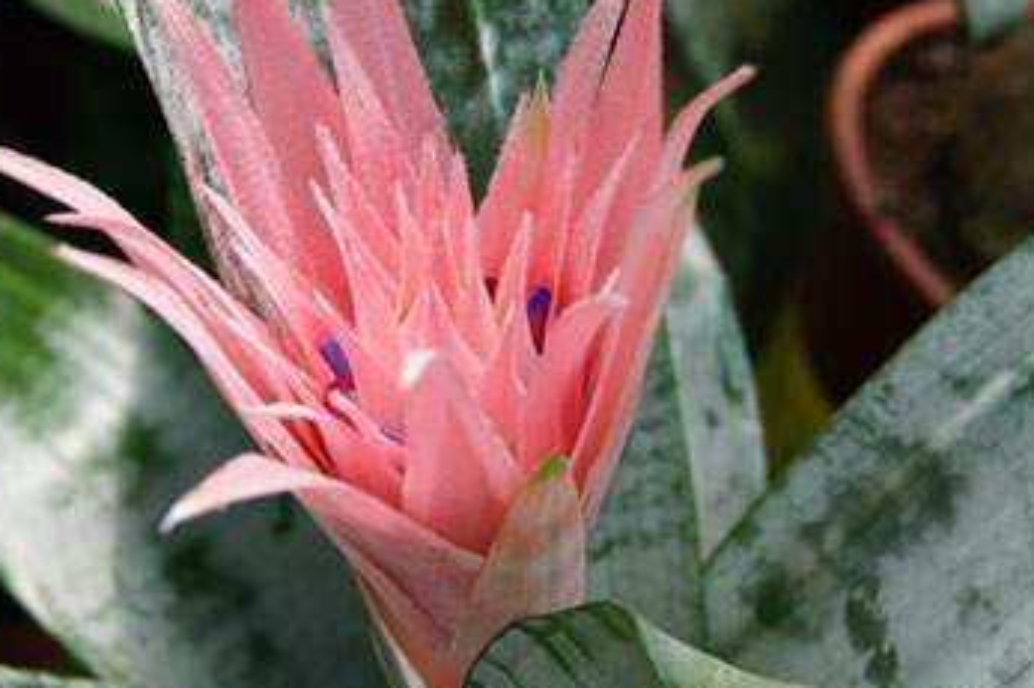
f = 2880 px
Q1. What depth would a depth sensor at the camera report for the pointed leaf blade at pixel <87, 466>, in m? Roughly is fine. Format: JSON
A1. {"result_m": 0.66}

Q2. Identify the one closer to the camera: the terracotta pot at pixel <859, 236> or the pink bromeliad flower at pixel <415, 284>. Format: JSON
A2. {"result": "pink bromeliad flower"}

